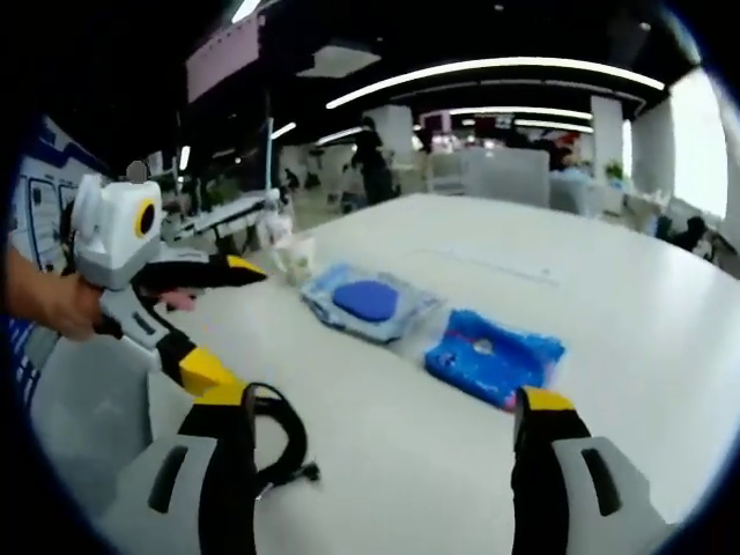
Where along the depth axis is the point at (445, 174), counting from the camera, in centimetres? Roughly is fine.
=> 262
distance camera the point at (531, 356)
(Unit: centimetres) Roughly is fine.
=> 20
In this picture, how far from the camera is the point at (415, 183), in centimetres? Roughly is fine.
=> 307
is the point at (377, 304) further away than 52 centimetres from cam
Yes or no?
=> No
